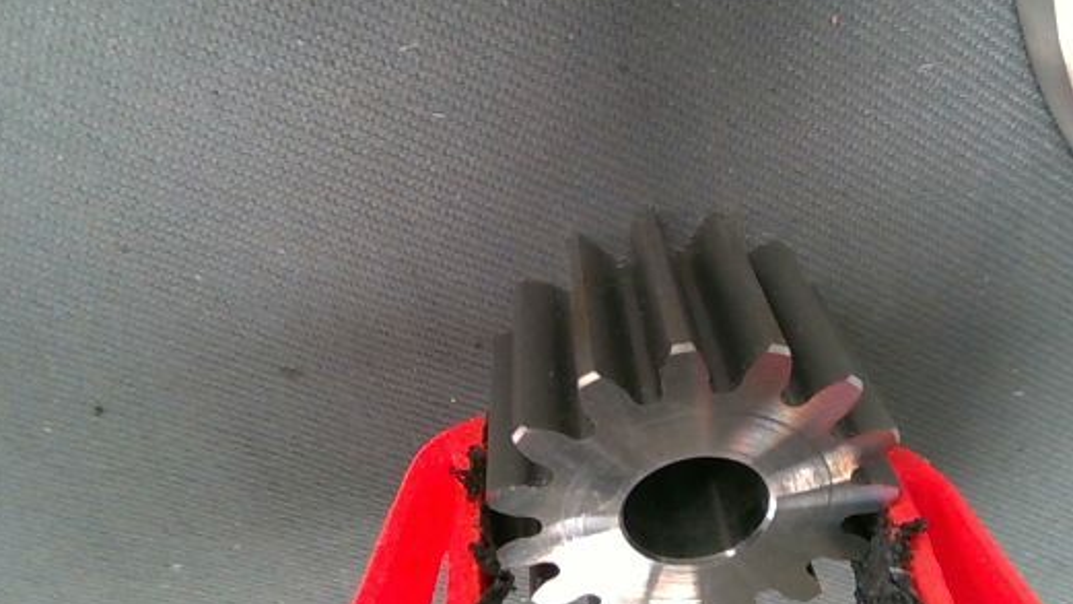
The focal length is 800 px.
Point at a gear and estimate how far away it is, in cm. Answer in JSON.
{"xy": [688, 433], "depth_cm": 7.3}
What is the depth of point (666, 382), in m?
0.070
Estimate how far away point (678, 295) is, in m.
0.077
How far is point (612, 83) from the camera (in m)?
0.083
